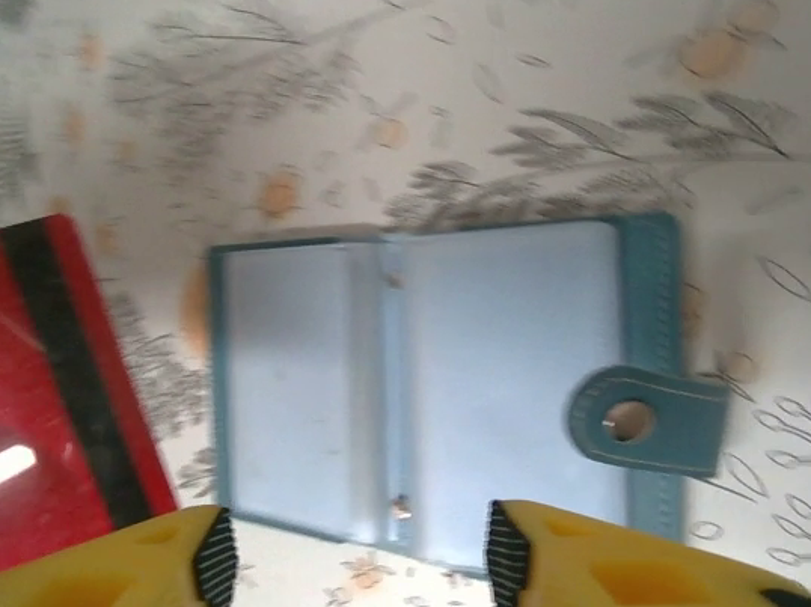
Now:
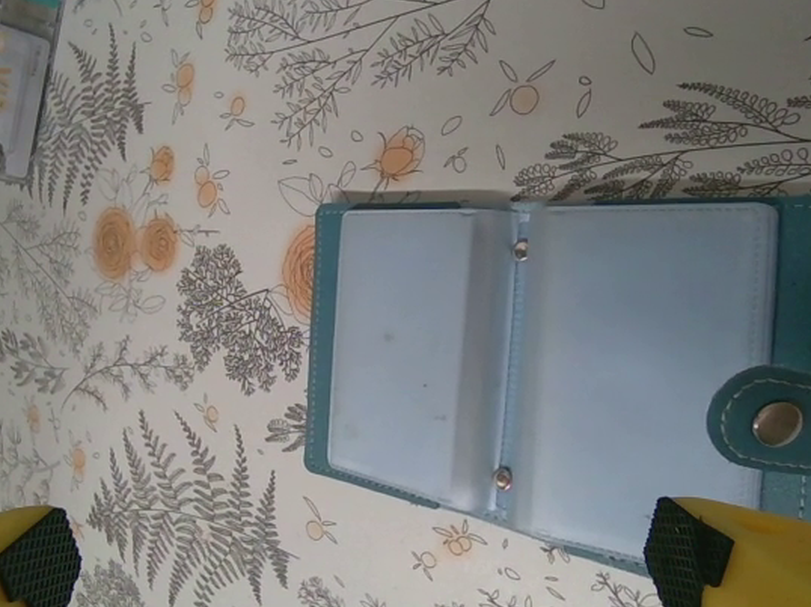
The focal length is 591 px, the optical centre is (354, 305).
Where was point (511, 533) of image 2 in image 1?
[414, 562]
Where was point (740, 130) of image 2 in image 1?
[580, 152]
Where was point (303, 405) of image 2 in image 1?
[212, 448]
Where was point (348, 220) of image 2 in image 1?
[235, 261]
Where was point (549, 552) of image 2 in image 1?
[450, 576]
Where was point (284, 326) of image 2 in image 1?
[186, 370]
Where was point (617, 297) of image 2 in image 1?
[484, 320]
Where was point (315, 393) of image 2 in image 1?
[219, 437]
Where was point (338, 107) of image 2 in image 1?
[219, 149]
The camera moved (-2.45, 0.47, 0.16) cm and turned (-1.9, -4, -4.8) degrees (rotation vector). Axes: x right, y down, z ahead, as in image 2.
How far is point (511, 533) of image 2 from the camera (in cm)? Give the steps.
Same point in image 1: (414, 562)
Lens distortion: small
Without the rotation = (414, 562) rotated by (1.9, 4, 4.8) degrees = (434, 547)
Disparity in x = 434 − 511 = -77 px
Pixels from centre = 434 − 354 = 80 px
Depth = (focal length × move right − pixels from centre × move ahead) ÷ disparity = (591 × (-2.45) − 80 × 0.16) ÷ (-77) = (-1447.95 − 12.8) ÷ (-77) = -1460.75 ÷ (-77) = 19.0 cm
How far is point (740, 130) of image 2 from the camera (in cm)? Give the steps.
Same point in image 1: (580, 152)
Lens distortion: small
Without the rotation = (580, 152) rotated by (1.9, 4, 4.8) degrees = (644, 148)
Disparity in x = 644 − 740 = -96 px
Pixels from centre = 644 − 354 = 290 px
Depth = (focal length × move right − pixels from centre × move ahead) ÷ disparity = (591 × (-2.45) − 290 × 0.16) ÷ (-96) = (-1447.95 − 46.4) ÷ (-96) = -1494.35 ÷ (-96) = 15.6 cm
